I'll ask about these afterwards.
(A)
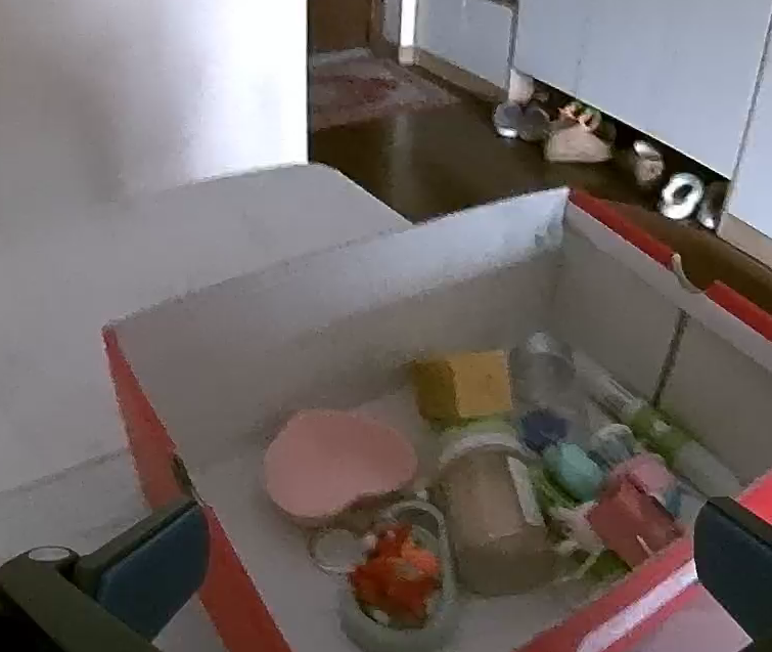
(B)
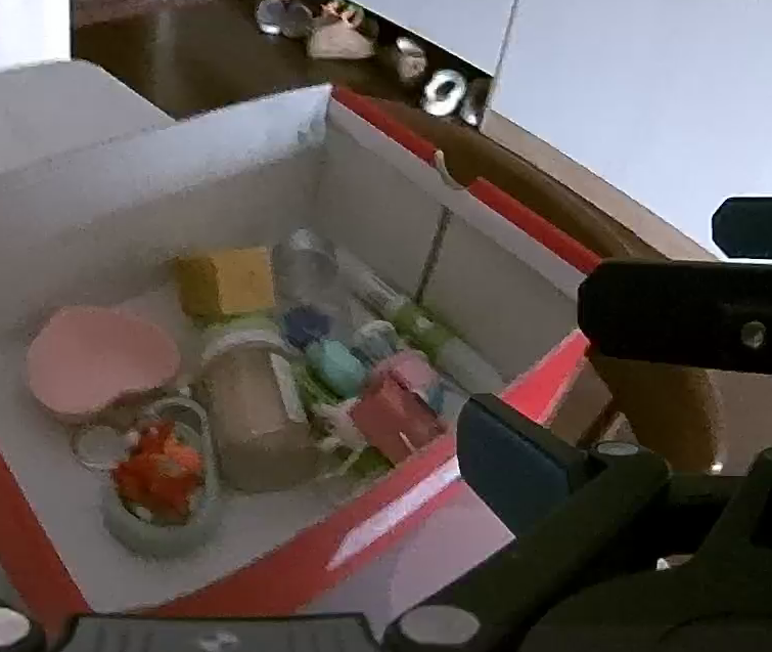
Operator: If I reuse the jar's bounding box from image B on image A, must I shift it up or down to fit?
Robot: Down
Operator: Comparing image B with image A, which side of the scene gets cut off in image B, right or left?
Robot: Left
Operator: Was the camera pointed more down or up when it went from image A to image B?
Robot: Down
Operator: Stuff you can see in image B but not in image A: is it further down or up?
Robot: Down
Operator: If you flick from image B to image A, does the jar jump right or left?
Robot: Right
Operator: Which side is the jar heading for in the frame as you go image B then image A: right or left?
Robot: Right
